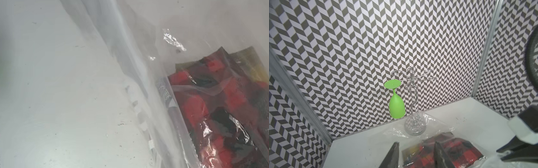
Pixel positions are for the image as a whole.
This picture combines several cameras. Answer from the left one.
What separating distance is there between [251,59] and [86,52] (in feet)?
1.076

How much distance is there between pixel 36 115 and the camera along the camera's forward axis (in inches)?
15.53

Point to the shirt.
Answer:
[245,146]

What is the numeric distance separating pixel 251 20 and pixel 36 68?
46.1 cm

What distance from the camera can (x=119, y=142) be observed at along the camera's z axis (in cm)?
37.0

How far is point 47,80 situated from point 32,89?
0.092 ft

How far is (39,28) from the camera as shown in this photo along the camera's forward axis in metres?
0.468

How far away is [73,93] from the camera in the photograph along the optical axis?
0.409m

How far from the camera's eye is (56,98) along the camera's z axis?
40.7 centimetres

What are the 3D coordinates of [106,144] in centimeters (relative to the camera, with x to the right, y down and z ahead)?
(-4.3, 9.7, 36.9)

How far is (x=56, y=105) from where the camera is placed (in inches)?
15.82

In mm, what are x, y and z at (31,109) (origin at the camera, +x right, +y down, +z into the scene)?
(-166, 42, 399)

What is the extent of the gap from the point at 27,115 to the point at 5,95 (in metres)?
0.050

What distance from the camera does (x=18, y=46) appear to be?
45.1 centimetres

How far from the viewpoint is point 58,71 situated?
1.406 ft
